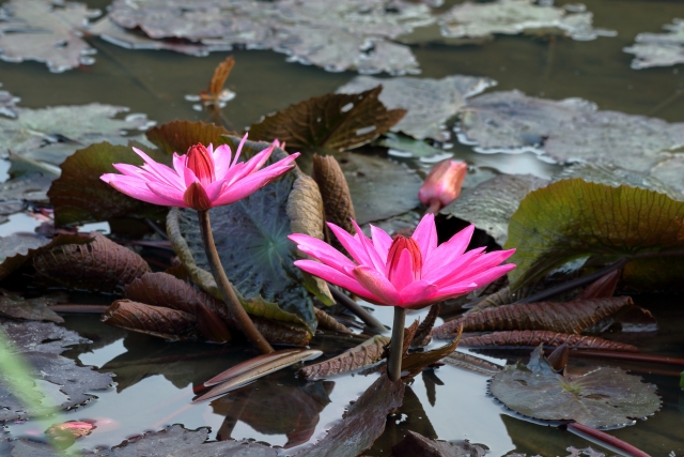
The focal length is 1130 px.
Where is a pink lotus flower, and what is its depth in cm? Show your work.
Pixel: (403, 263)
Endpoints: (296, 261), (510, 270)
Apparent span = √((510 − 296)² + (270 − 261)²) = 214 px
True span ≈ 13.9 cm
Depth = focal length × true span / apparent span = 1130 × 13.9 / 214 = 73.4 cm
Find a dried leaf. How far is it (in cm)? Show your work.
Pixel: (537, 316)
Endpoints: (432, 331), (633, 305)
Apparent span = √((633 − 432)² + (331 − 305)²) = 203 px
True span ≈ 17.3 cm
Depth = focal length × true span / apparent span = 1130 × 17.3 / 203 = 96.3 cm
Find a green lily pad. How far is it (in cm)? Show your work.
Pixel: (252, 248)
Endpoints: (229, 137), (310, 330)
Apparent span = √((310 − 229)² + (330 − 137)²) = 209 px
True span ≈ 17.6 cm
Depth = focal length × true span / apparent span = 1130 × 17.6 / 209 = 95.2 cm
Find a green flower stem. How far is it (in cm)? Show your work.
Pixel: (229, 287)
Endpoints: (197, 212), (262, 353)
Apparent span = √((262 − 197)² + (353 − 212)²) = 155 px
True span ≈ 11.8 cm
Depth = focal length × true span / apparent span = 1130 × 11.8 / 155 = 86.0 cm
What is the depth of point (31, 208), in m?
1.19
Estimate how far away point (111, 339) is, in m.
0.97
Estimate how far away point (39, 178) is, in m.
1.21
